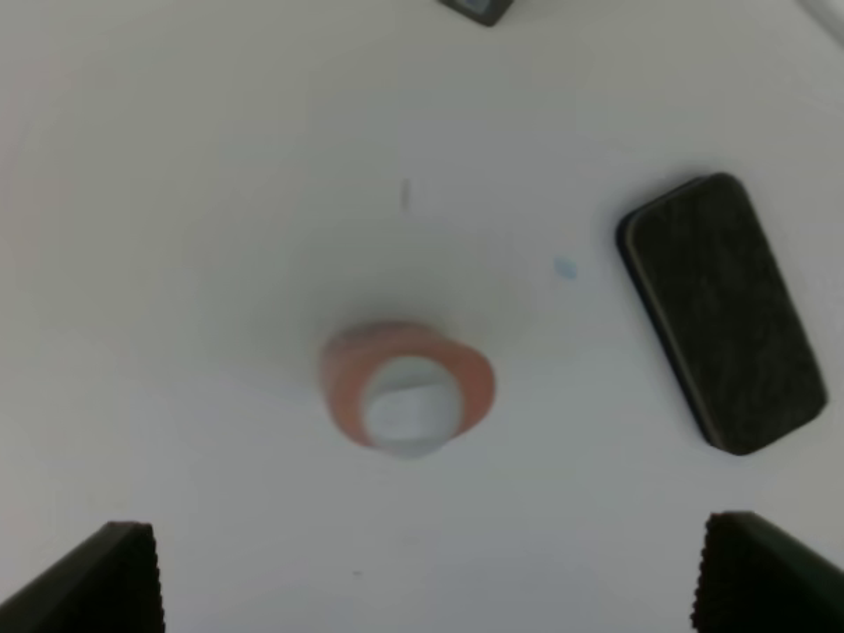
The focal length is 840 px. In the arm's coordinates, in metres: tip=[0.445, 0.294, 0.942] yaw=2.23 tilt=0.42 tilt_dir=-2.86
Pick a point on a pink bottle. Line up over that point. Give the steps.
Pink bottle: pixel (405, 392)
Spot straight below the gripper: (322, 406)
Error right in the picture: about 0.015 m
Error up in the picture: about 0.014 m
Picture right, in the arm's axes = (cos(yaw), sin(yaw)) = (cos(2.23), sin(2.23)) = (-0.612, 0.790)
Picture up, in the arm's axes = (-sin(yaw), cos(yaw)) = (-0.790, -0.612)
Move = error right * picture right + error up * picture up = 0.015 * (-0.612, 0.790) + 0.014 * (-0.790, -0.612) = (-0.020, 0.003) m
New position = tip + move = (0.445, 0.294) + (-0.020, 0.003) = (0.425, 0.297) m
Distance to move = sqrt((-0.020)^2 + 0.003^2) = 0.02022 m
Lined up before the move (within 0.02 m)? 0.02022 >= 0.02, so no
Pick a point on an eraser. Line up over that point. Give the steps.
Eraser: pixel (726, 328)
Spot straight below the gripper: (322, 406)
Error right in the picture: about 0.165 m
Error up in the picture: about 0.030 m
Picture right, in the arm's axes = (cos(yaw), sin(yaw)) = (cos(2.23), sin(2.23)) = (-0.612, 0.790)
Picture up, in the arm's axes = (-sin(yaw), cos(yaw)) = (-0.790, -0.612)
Move = error right * picture right + error up * picture up = 0.165 * (-0.612, 0.790) + 0.030 * (-0.790, -0.612) = (-0.125, 0.112) m
New position = tip + move = (0.445, 0.294) + (-0.125, 0.112) = (0.320, 0.406) m
Distance to move = sqrt((-0.125)^2 + 0.112^2) = 0.168 m
Lined up before the move (within 0.02 m)? 0.168 >= 0.02, so no
